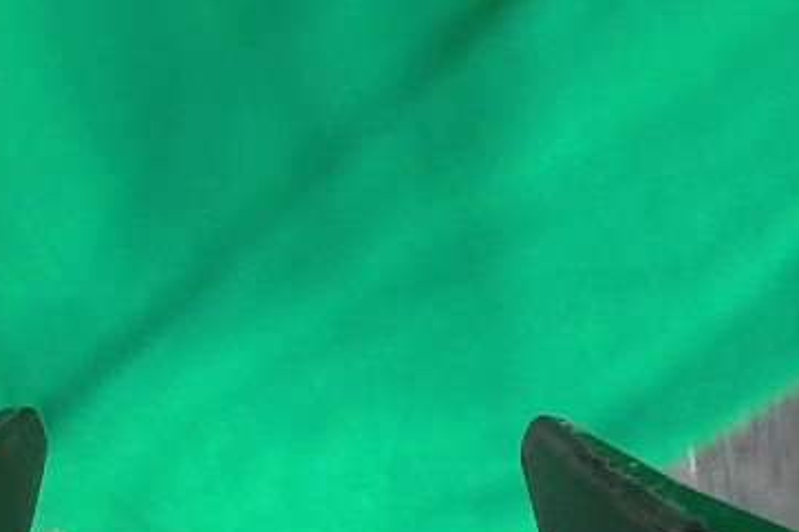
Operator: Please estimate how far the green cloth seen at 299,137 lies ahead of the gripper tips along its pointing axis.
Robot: Something like 66 millimeters.
